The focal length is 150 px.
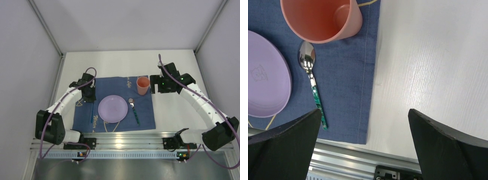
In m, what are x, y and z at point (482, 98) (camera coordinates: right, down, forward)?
(0.231, 0.015, 0.292)

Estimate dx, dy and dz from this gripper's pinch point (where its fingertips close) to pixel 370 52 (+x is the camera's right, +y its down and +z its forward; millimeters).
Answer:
(8, -97, 144)

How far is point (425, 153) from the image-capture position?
0.107m

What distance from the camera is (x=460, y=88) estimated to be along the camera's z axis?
29.3 centimetres

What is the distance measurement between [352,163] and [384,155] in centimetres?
9.1

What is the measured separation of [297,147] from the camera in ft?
0.319

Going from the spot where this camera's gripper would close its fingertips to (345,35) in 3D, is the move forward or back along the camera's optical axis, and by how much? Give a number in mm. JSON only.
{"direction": "forward", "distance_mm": 56}

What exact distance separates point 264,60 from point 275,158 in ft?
1.100

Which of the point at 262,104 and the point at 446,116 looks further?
the point at 262,104

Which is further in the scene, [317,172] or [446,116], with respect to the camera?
[317,172]

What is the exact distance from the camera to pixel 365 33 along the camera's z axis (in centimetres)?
28.3

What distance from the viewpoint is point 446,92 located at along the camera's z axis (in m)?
0.299

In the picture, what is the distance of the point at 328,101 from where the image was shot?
0.342 metres

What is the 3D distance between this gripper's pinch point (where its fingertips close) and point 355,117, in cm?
20.1

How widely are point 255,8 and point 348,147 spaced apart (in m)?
0.374

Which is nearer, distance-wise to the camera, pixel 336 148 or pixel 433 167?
pixel 433 167

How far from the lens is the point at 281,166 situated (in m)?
0.081

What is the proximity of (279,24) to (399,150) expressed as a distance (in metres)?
0.391

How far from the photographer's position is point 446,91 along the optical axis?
29.9cm

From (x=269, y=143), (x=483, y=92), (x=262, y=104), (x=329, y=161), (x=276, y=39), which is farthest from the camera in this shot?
(x=329, y=161)

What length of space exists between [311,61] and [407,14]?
0.213 metres

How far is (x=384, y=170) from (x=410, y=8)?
369mm

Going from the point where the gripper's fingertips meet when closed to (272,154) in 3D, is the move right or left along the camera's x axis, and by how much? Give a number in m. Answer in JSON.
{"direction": "left", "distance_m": 0.044}

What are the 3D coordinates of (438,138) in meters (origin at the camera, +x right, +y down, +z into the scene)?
(0.043, 0.028, 0.088)

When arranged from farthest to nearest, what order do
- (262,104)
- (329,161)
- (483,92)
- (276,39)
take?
(329,161) → (262,104) → (276,39) → (483,92)

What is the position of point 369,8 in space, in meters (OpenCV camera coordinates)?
(0.002, -0.153, 0.270)

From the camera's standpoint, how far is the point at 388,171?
37.2 cm
